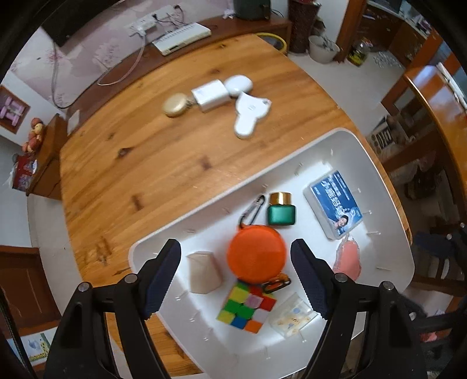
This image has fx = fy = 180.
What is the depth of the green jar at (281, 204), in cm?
22.9
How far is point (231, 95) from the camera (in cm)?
28.5
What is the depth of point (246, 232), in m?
0.214
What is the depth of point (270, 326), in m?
0.215
